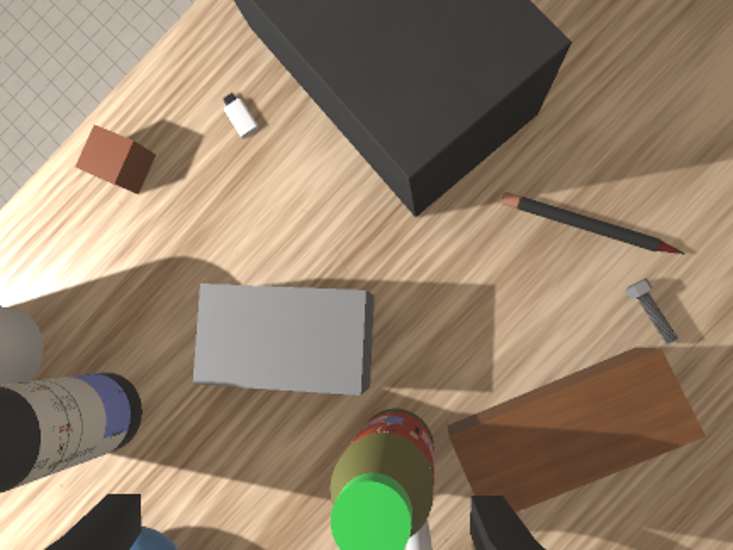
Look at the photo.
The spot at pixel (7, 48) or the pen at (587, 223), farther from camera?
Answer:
The spot at pixel (7, 48)
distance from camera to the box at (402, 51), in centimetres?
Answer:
28.1 cm
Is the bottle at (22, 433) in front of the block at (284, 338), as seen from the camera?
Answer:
Yes
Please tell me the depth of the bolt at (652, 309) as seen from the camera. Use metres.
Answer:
0.336 m
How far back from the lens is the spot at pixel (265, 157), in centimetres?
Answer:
38.3 cm
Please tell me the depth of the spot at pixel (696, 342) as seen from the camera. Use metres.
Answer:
0.340 m
